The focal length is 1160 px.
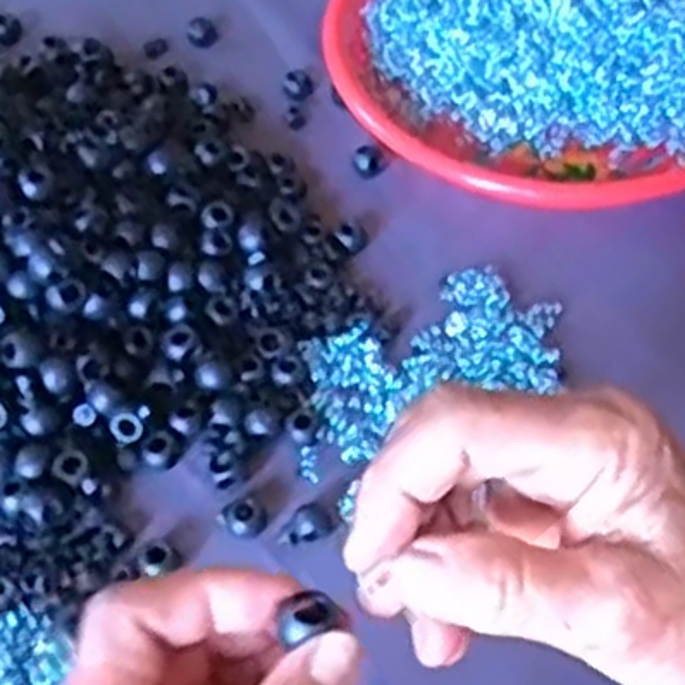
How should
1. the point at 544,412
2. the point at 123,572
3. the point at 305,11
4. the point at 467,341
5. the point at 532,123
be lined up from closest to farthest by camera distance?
the point at 544,412 → the point at 123,572 → the point at 467,341 → the point at 532,123 → the point at 305,11

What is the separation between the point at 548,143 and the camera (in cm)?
56.8

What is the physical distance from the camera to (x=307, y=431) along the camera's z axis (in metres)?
0.473

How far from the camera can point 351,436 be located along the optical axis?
474mm

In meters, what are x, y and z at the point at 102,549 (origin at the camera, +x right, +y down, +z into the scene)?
(-0.088, 0.077, 0.447)

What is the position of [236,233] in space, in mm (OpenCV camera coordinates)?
(-46, -48, 514)

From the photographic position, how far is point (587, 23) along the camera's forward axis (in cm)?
60.1

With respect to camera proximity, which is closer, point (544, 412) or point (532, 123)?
point (544, 412)

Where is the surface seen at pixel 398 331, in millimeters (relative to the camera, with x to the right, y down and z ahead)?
(25, -5, 505)

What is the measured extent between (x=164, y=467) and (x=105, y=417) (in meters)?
0.030

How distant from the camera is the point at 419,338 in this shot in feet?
1.644

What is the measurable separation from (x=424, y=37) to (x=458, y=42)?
1.9cm

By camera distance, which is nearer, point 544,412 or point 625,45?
point 544,412

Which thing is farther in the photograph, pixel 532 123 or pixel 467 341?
pixel 532 123

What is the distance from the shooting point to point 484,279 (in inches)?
20.32

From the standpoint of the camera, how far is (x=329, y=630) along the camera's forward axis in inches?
11.33

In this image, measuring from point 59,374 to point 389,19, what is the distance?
27.8 cm

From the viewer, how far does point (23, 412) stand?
1.506 feet

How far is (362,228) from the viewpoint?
54.0cm

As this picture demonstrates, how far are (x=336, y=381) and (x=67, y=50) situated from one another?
0.252 metres

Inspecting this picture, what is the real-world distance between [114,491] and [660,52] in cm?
35.2

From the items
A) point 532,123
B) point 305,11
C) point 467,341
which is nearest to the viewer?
point 467,341

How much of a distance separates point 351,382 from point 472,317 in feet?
0.200
